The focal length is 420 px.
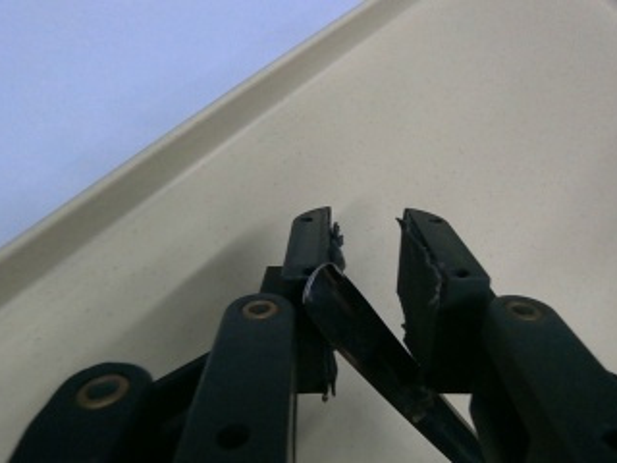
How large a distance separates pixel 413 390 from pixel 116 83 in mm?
134

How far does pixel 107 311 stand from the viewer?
0.387 feet

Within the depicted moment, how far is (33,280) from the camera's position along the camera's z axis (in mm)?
116

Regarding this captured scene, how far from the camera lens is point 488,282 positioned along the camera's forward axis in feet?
0.234

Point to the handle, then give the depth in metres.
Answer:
[357, 334], 0.078 metres

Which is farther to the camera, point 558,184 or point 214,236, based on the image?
point 558,184

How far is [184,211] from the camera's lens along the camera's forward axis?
131 millimetres

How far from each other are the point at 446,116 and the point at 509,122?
0.094ft

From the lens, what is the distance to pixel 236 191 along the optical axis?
136 millimetres

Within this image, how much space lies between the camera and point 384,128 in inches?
6.11

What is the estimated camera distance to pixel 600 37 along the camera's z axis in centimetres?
19.6

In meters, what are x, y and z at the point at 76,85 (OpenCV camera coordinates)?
(-0.077, -0.048, 0.142)

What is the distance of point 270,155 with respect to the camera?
0.469 ft

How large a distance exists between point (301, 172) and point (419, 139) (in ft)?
0.159

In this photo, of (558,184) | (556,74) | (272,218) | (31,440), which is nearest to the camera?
(31,440)

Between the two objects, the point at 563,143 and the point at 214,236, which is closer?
the point at 214,236

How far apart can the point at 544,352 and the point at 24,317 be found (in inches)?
4.84

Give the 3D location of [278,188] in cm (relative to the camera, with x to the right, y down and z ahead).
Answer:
(-1.0, -1.4, 13.9)
